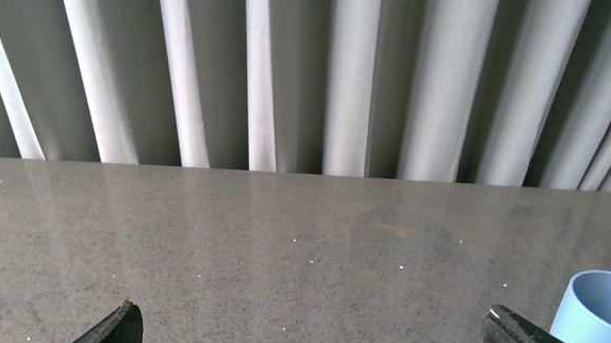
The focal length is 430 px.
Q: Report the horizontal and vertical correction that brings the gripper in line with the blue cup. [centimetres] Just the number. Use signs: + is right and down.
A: (22.3, 15.0)
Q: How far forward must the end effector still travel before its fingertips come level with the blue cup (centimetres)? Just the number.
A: 15.6
